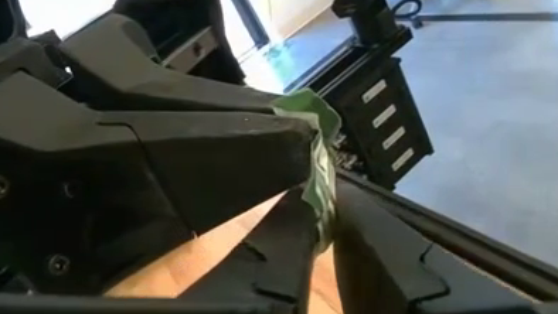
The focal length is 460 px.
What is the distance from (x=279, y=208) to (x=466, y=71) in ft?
6.30

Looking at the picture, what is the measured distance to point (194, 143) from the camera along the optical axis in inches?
3.93

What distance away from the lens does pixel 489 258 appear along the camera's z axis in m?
0.35

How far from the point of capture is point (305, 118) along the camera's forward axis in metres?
0.10

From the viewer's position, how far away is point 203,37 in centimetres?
18.9

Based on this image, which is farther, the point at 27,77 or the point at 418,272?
the point at 27,77

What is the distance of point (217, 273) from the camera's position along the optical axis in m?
0.07

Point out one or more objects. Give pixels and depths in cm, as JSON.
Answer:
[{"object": "green sachet", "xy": [325, 198], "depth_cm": 10.1}]

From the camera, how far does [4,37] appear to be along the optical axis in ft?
0.46

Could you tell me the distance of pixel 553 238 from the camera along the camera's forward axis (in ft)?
3.68

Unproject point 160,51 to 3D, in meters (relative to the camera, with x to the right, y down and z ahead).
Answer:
(-0.047, -0.042, 0.178)

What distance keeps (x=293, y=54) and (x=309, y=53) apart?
14.0cm

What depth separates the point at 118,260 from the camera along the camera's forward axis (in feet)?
0.40

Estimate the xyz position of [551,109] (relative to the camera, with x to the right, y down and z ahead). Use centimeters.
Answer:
(85.3, -15.0, 144.7)

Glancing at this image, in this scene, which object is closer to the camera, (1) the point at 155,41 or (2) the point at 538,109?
(1) the point at 155,41

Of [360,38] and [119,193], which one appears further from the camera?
[360,38]

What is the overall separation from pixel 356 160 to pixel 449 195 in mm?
845

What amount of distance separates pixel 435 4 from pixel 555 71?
0.97 meters
